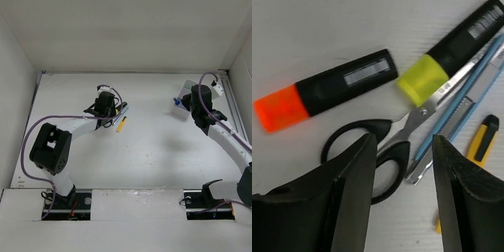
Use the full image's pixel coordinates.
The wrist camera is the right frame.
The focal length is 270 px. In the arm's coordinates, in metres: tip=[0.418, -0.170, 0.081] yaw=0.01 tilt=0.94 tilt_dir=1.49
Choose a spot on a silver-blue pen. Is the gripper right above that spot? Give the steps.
Silver-blue pen: at (471, 103)
Spot straight below the gripper: (396, 134)
Error right in the image ~ 0.059 m
Error up in the image ~ 0.023 m
Image right, in the arm's axes = (cos(yaw), sin(yaw)) = (cos(0.01), sin(0.01)) = (1.000, 0.010)
Image up, in the arm's axes = (-sin(yaw), cos(yaw)) = (-0.010, 1.000)
Move = error right * image right + error up * image up = 0.059 * (1.000, 0.010) + 0.023 * (-0.010, 1.000) = (0.059, 0.024) m
Target = tip + move = (0.418, -0.170) + (0.059, 0.024) = (0.477, -0.146) m
Distance to move = sqrt(0.059**2 + 0.024**2) = 0.064 m
Lined up (within 0.02 m)? 0.064 >= 0.02, so no
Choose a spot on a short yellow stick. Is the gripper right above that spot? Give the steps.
Short yellow stick: at (481, 144)
Spot straight below the gripper: (396, 134)
Error right in the image ~ 0.067 m
Error up in the image ~ -0.009 m
Image right, in the arm's axes = (cos(yaw), sin(yaw)) = (cos(0.01), sin(0.01)) = (1.000, 0.010)
Image up, in the arm's axes = (-sin(yaw), cos(yaw)) = (-0.010, 1.000)
Move = error right * image right + error up * image up = 0.067 * (1.000, 0.010) + (-0.009) * (-0.010, 1.000) = (0.067, -0.008) m
Target = tip + move = (0.418, -0.170) + (0.067, -0.008) = (0.485, -0.178) m
Distance to move = sqrt(0.067**2 + (-0.008)**2) = 0.067 m
Lined up (within 0.02 m)? 0.067 >= 0.02, so no
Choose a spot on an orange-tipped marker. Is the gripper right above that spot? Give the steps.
Orange-tipped marker: at (322, 89)
Spot straight below the gripper: (396, 134)
Error right in the image ~ -0.053 m
Error up in the image ~ 0.033 m
Image right, in the arm's axes = (cos(yaw), sin(yaw)) = (cos(0.01), sin(0.01)) = (1.000, 0.010)
Image up, in the arm's axes = (-sin(yaw), cos(yaw)) = (-0.010, 1.000)
Move = error right * image right + error up * image up = -0.053 * (1.000, 0.010) + 0.033 * (-0.010, 1.000) = (-0.053, 0.032) m
Target = tip + move = (0.418, -0.170) + (-0.053, 0.032) = (0.365, -0.138) m
Distance to move = sqrt((-0.053)**2 + 0.032**2) = 0.062 m
Lined up (within 0.02 m)? 0.062 >= 0.02, so no
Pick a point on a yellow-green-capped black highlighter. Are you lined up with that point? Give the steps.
Yellow-green-capped black highlighter: at (457, 55)
Spot straight below the gripper: (396, 134)
Error right in the image ~ 0.046 m
Error up in the image ~ 0.060 m
Image right, in the arm's axes = (cos(yaw), sin(yaw)) = (cos(0.01), sin(0.01)) = (1.000, 0.010)
Image up, in the arm's axes = (-sin(yaw), cos(yaw)) = (-0.010, 1.000)
Move = error right * image right + error up * image up = 0.046 * (1.000, 0.010) + 0.060 * (-0.010, 1.000) = (0.045, 0.060) m
Target = tip + move = (0.418, -0.170) + (0.045, 0.060) = (0.463, -0.110) m
Distance to move = sqrt(0.045**2 + 0.060**2) = 0.075 m
Lined up (within 0.02 m)? 0.075 >= 0.02, so no
